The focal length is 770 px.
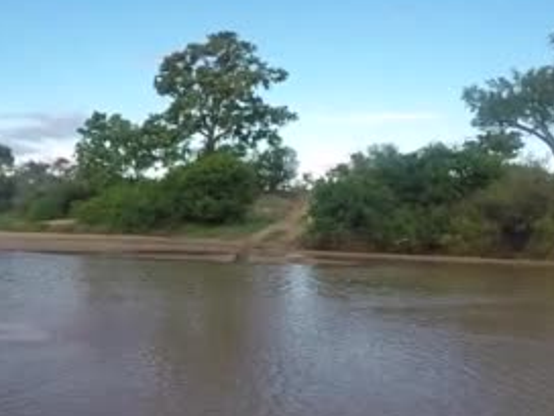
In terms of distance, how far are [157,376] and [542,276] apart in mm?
18221

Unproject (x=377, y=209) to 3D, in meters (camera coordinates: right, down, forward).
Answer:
(4.45, 0.06, 34.05)

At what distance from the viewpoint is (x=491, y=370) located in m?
9.44

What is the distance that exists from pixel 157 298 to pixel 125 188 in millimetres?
32432

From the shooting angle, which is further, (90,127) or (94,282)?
(90,127)

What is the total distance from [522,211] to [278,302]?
19068mm

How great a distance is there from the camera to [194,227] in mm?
42940

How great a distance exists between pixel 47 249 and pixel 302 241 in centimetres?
1148

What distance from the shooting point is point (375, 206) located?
3402cm

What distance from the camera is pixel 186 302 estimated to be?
1532 cm

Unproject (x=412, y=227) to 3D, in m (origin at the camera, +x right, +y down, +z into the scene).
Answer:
(5.85, 0.85, 33.26)

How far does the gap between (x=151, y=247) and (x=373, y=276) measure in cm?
1542

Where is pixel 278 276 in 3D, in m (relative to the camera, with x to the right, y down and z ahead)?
(0.03, 1.98, 22.14)

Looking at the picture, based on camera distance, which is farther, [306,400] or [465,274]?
[465,274]

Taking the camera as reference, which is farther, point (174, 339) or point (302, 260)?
point (302, 260)

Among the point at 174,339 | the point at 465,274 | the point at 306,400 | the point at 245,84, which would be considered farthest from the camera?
the point at 245,84

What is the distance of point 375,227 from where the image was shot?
3387 centimetres

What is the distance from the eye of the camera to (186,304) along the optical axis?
15010 millimetres

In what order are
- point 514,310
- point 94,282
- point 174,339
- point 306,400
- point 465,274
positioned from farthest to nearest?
point 465,274
point 94,282
point 514,310
point 174,339
point 306,400

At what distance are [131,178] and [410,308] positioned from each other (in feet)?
126

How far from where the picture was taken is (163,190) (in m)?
44.6

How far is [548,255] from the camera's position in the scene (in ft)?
101

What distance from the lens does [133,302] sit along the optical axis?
50.0 ft
